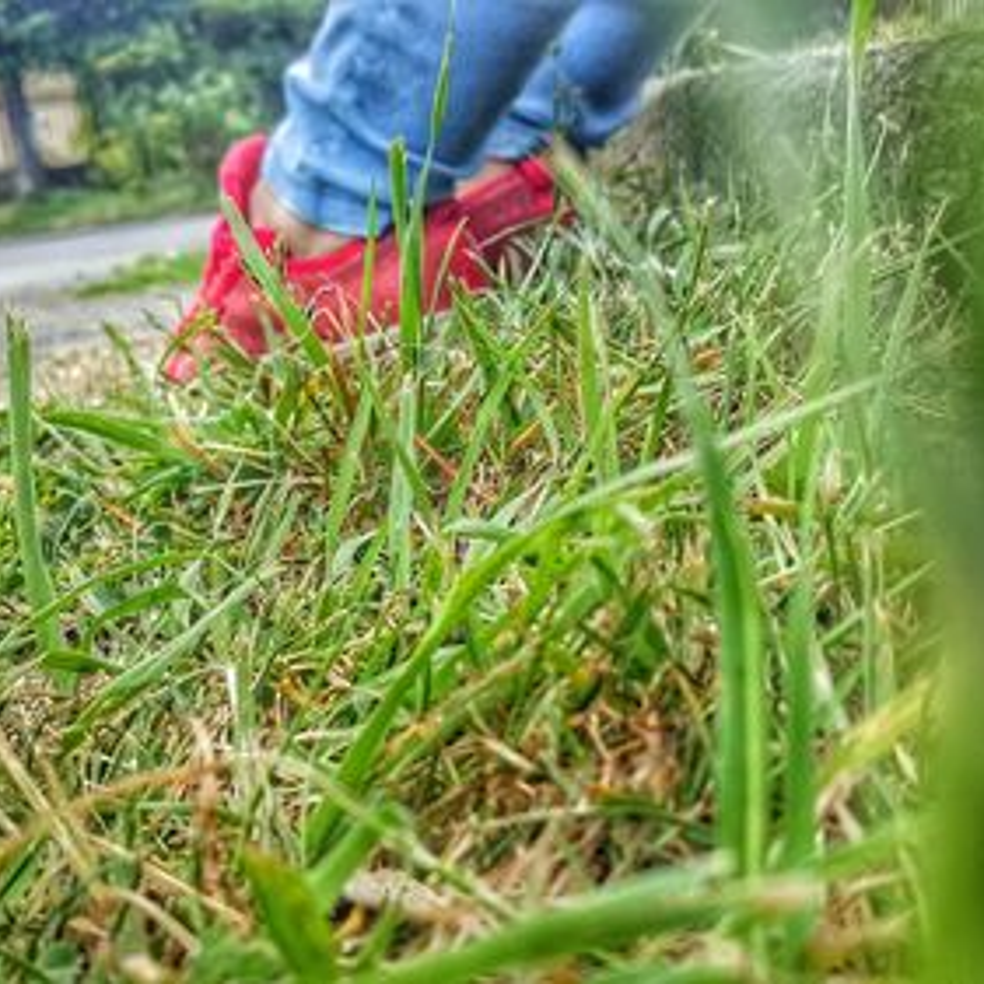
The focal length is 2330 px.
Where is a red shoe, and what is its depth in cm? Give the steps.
Pixel: (344, 267)
Edges: (180, 323), (555, 208)
Apparent size = sqrt((555 - 180)**2 + (323 - 208)**2) = 392 px
Physical size ~ 22.0 cm
Distance = focal length * physical size / apparent size = 2330 * 22.0 / 392 = 130.8 cm
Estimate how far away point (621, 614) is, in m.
0.905
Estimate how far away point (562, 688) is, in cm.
89.8
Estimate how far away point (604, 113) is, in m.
1.557
